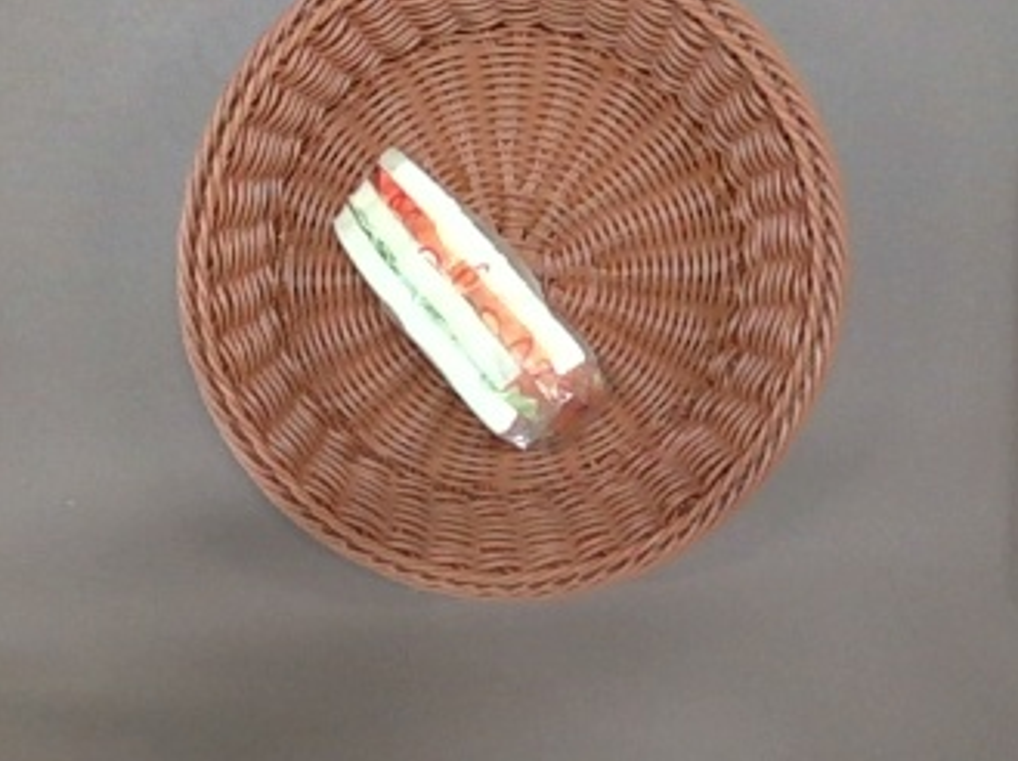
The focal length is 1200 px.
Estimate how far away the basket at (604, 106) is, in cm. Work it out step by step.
Real span ≈ 28.9 cm
Edge pixels: (181, 258), (843, 258)
Span in pixels = 843 − 181 = 662 px
Distance from the camera = focal length × real span ÷ span in pixels = 1200 × 28.9 ÷ 662 = 52.4 cm
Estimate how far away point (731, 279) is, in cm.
56.6
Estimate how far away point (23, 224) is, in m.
0.57
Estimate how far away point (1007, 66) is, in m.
0.56
